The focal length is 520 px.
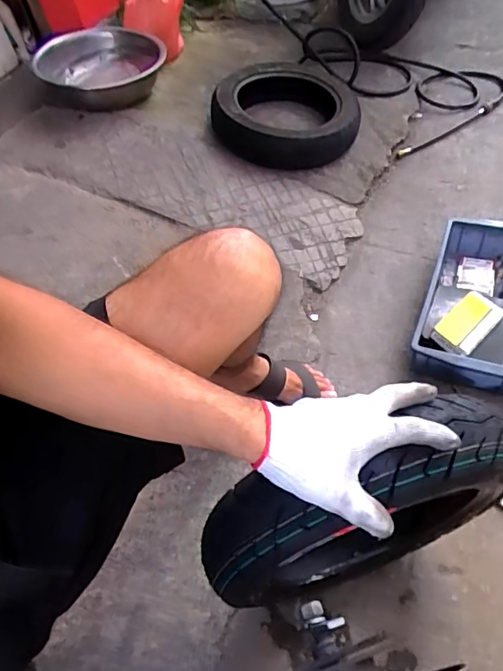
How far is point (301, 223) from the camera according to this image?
122.8 centimetres

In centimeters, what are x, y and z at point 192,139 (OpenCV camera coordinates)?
(-15.5, -51.6, 136.4)

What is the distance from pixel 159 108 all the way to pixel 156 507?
1.12 metres

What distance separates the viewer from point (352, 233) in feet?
4.07

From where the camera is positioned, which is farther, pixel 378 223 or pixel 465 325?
pixel 378 223

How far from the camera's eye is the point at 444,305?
1003 mm

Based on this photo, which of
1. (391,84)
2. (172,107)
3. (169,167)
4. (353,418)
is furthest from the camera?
(391,84)

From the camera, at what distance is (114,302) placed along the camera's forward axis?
1.562 feet

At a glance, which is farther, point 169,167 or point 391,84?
point 391,84

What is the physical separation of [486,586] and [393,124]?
119.8 centimetres

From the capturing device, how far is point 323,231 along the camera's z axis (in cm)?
121.8

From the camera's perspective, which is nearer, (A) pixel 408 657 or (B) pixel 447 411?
(B) pixel 447 411

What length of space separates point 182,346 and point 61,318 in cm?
10.7

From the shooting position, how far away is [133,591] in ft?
2.48

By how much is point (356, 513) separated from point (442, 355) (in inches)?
21.60

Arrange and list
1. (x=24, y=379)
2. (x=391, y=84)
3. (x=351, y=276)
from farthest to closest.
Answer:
(x=391, y=84)
(x=351, y=276)
(x=24, y=379)

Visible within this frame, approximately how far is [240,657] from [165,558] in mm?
172

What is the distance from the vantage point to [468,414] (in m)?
0.50

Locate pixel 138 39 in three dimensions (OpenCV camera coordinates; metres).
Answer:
(-0.329, -0.860, 1.506)

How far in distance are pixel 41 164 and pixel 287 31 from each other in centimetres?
99.4

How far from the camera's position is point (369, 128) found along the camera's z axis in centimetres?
143.5

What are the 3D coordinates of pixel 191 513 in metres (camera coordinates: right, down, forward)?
(-0.096, 0.285, 0.829)

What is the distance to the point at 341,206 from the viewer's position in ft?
4.19
